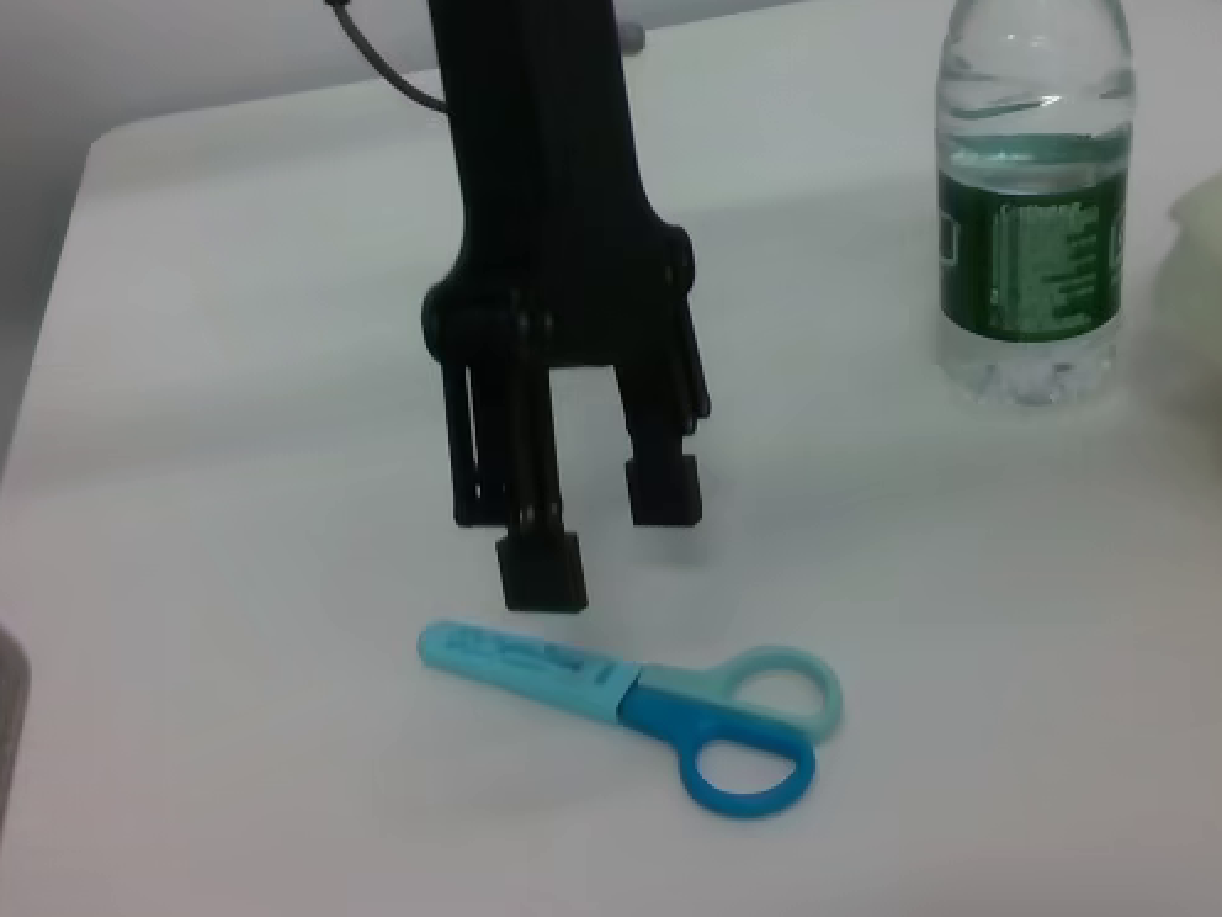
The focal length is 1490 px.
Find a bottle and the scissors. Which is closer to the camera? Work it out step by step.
Bottle: pixel (1031, 126), depth ≈ 45.5 cm
Scissors: pixel (641, 686), depth ≈ 40.7 cm
Compare the depths: 40.7 < 45.5
Closer to the camera: scissors
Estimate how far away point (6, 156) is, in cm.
81.3
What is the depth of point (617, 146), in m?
0.363
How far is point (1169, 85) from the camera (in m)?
0.726
